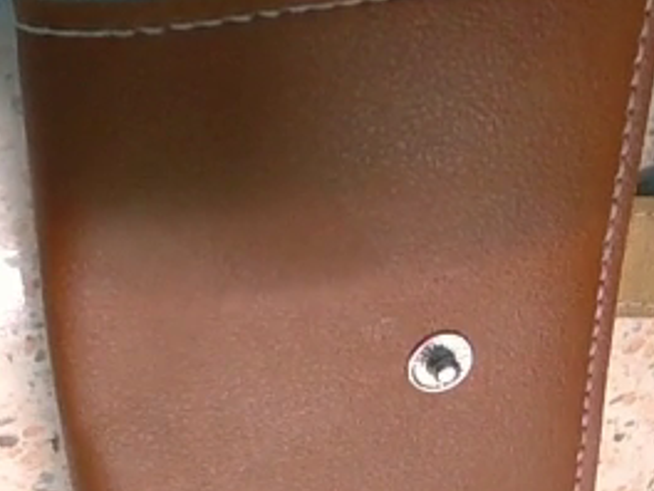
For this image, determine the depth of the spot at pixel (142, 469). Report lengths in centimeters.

Around 11.9 centimeters.

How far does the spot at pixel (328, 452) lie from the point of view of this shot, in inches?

Around 5.0 inches.

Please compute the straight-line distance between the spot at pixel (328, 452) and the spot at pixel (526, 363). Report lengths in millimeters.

Around 29 millimeters.

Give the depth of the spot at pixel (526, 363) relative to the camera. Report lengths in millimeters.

Around 133 millimeters.

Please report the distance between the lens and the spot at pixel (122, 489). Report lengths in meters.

Around 0.119 meters.

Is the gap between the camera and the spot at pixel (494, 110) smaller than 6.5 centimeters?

No.

